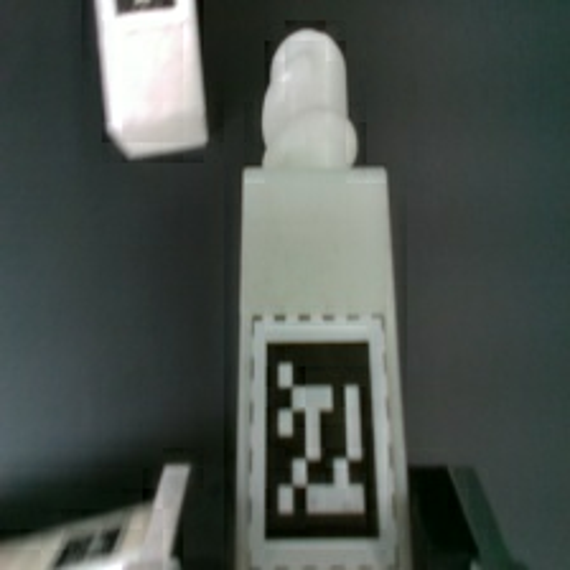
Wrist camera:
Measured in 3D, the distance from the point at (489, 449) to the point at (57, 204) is 0.190 m.
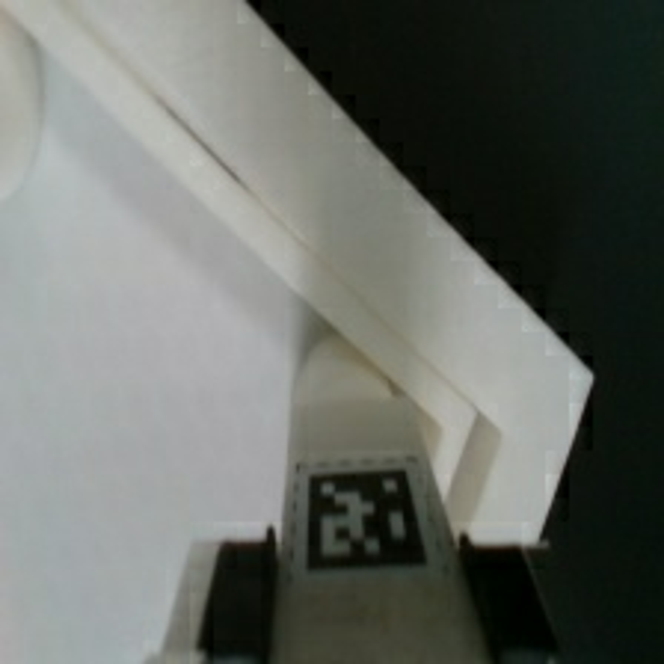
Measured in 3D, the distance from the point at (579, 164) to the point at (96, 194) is 0.146 m.
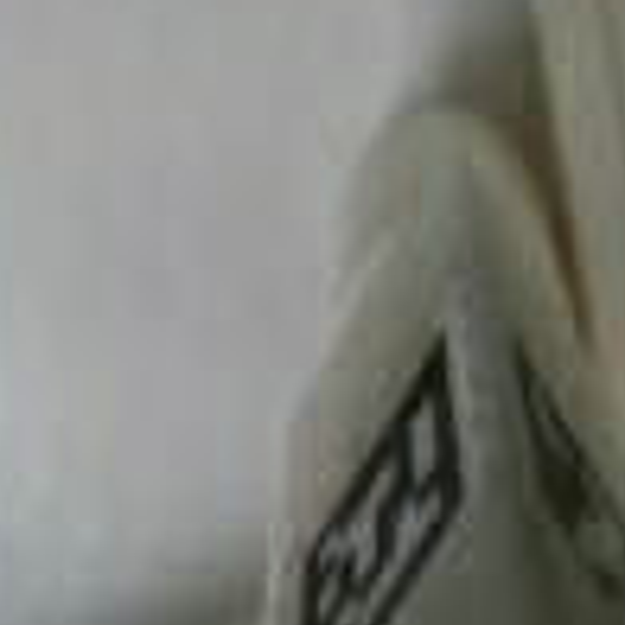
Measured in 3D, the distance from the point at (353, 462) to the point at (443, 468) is 0.021 m.
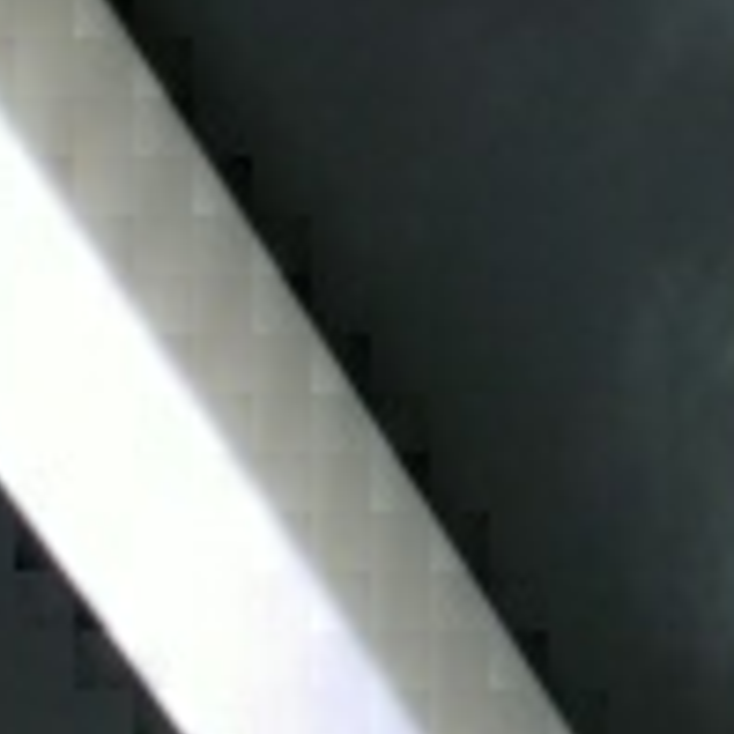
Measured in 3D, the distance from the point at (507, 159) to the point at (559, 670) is 0.044 m.
